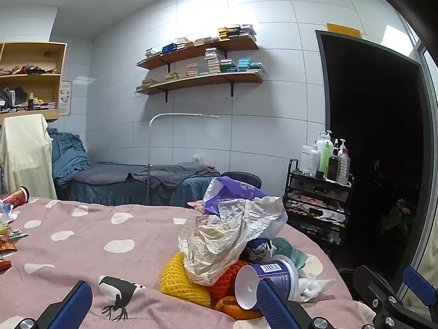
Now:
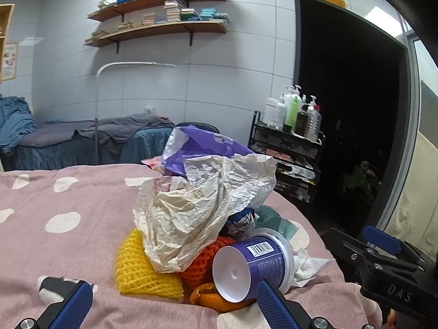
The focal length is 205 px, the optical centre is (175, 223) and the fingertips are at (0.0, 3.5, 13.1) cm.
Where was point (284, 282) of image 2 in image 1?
[290, 296]
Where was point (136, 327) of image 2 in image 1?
[170, 315]
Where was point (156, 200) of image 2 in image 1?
[196, 231]
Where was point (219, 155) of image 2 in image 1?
[244, 198]
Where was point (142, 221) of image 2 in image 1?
[184, 246]
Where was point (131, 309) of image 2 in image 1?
[169, 303]
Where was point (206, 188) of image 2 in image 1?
[232, 223]
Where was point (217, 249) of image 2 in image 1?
[238, 268]
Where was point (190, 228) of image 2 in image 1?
[218, 250]
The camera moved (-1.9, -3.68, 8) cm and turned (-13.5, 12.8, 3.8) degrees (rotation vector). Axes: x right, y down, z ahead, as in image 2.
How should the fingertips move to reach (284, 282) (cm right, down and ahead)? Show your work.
In image 1: (290, 296)
Lens distortion: too large to triangulate
Depth by eye ≈ 20.2 cm
Right of the camera ≈ 12.4 cm
Down from the camera ≈ 6.7 cm
Offset = (right, down, depth) - fingertips = (12.4, 6.7, 20.2) - (0.0, 3.5, 13.1) = (12.4, 3.2, 7.1) cm
If I closed now, would that point be between the fingertips? no
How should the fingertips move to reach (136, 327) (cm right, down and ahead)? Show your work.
In image 1: (170, 315)
Lens distortion: large, but it has little effect on this depth
With the camera's turn undone = (170, 315) rotated by (13.5, -12.8, -3.8) degrees = (129, 265)
Parallax in y = 265 - 327 = -62 px
Pixels from centre = 265 - 223 = 42 px
Depth = (focal length × move down - pixels from centre × move ahead) / parallax = (205 × (-3.68) - 42 × 8) / (-62) = (-754.4 - 336) / (-62) = -1090.4 / (-62) = 17.6 cm
Right of the camera ≈ -3.7 cm
Down from the camera ≈ 10.0 cm
Offset = (right, down, depth) - fingertips = (-3.7, 10.0, 17.6) - (0.0, 3.5, 13.1) = (-3.7, 6.5, 4.5) cm
If I closed now, would that point be between the fingertips? no
